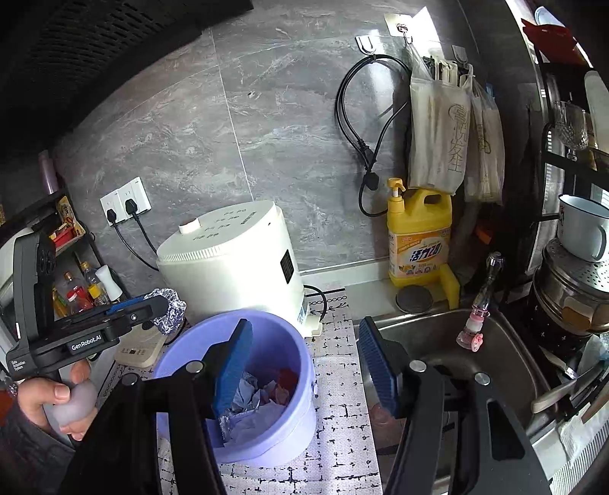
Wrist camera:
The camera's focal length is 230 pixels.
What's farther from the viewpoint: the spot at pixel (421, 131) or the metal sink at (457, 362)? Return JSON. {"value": "metal sink at (457, 362)"}
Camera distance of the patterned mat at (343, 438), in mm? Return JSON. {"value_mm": 260}
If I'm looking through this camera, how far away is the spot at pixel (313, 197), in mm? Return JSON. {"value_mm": 474}
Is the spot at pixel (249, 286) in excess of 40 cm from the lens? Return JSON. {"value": false}
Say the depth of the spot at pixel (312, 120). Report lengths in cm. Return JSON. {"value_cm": 39.3}
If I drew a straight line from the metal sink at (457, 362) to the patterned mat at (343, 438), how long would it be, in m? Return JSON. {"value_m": 0.344}
